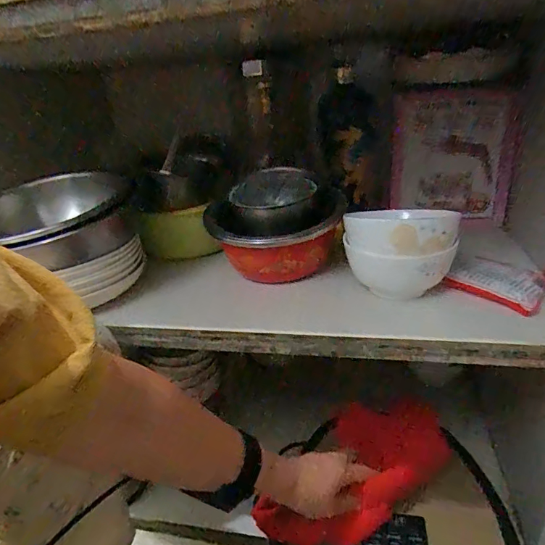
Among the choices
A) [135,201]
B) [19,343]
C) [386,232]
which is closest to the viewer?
[19,343]

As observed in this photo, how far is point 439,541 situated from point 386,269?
13.30 inches

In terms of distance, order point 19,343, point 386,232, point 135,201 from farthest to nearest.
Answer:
1. point 135,201
2. point 386,232
3. point 19,343

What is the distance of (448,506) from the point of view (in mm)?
519

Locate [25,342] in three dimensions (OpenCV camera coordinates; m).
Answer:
(-0.148, 0.042, 0.246)

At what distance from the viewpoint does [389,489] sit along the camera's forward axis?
520mm

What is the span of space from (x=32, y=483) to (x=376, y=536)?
15.50 inches

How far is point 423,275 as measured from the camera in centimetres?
45.4

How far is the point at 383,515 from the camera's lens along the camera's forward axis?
51.5 cm

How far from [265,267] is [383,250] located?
0.16 meters

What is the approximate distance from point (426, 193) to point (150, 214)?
1.539 feet

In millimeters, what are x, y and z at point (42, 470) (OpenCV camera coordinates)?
(-216, 186, 387)

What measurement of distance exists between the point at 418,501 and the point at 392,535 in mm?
55

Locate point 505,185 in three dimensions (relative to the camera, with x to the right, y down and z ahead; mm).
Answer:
(377, -140, 667)

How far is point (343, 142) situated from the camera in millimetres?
657

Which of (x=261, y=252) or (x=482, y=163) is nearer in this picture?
(x=261, y=252)

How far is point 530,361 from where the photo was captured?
405 mm

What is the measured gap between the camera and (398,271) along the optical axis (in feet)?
1.51

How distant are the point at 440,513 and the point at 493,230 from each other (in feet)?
1.47

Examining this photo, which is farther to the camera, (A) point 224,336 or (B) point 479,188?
(B) point 479,188

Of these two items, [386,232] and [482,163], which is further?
[482,163]

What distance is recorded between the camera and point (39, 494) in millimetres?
396

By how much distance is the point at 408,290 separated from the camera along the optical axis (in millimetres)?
482
